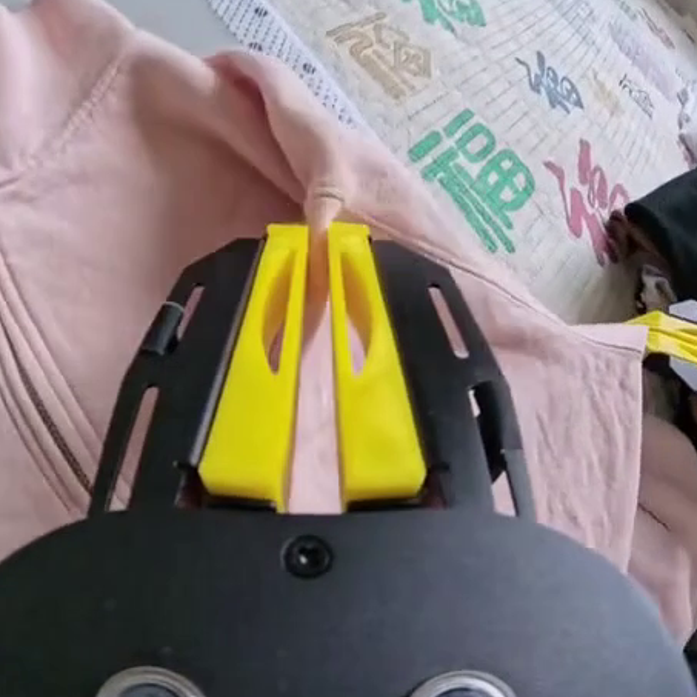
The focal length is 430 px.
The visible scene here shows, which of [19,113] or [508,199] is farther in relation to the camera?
[508,199]

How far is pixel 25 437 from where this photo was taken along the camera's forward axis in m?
0.184

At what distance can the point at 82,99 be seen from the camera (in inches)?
7.53

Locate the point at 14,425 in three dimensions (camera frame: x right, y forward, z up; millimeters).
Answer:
(-165, 182, -51)

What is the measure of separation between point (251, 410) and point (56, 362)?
174 mm

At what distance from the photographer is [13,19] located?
17.0 centimetres

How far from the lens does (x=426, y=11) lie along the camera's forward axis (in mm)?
348

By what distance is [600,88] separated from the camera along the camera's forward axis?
44.3cm

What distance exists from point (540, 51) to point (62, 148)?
522mm

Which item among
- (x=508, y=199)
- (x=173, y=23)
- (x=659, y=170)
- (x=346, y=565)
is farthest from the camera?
(x=659, y=170)

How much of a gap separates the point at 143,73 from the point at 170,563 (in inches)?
9.80

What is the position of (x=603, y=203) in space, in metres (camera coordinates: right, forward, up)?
(0.269, 0.388, 0.132)

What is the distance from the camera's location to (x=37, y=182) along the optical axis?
18.8cm

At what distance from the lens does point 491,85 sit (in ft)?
1.180

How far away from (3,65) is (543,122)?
47.7 centimetres

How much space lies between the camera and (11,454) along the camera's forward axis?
0.594 feet

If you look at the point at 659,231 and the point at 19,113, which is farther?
the point at 659,231

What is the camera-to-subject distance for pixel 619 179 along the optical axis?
1.345 feet

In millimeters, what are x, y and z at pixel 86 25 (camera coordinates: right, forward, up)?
(-167, 184, 191)

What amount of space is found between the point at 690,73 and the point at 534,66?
2.133ft

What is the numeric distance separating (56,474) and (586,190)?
0.486 metres

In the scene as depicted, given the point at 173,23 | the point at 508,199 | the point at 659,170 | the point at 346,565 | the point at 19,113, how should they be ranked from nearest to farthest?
1. the point at 346,565
2. the point at 19,113
3. the point at 173,23
4. the point at 508,199
5. the point at 659,170

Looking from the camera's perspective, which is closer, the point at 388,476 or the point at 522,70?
the point at 388,476
